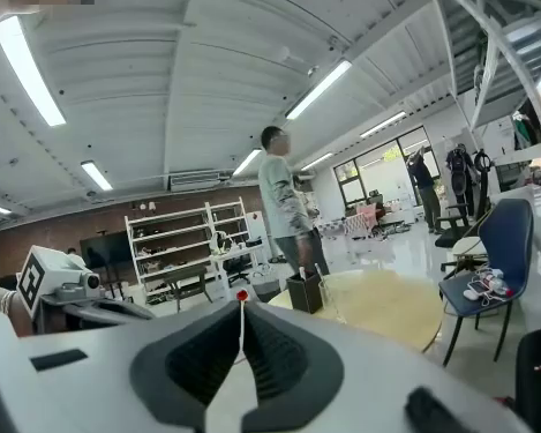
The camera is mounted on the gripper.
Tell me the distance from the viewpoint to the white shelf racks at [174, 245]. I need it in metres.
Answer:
4.15 metres
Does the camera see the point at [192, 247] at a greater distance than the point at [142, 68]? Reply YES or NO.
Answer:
YES
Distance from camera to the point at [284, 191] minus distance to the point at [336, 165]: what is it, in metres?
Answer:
-4.32 metres
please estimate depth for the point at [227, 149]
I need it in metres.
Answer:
3.84 metres
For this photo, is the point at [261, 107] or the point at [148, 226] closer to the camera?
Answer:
The point at [261, 107]
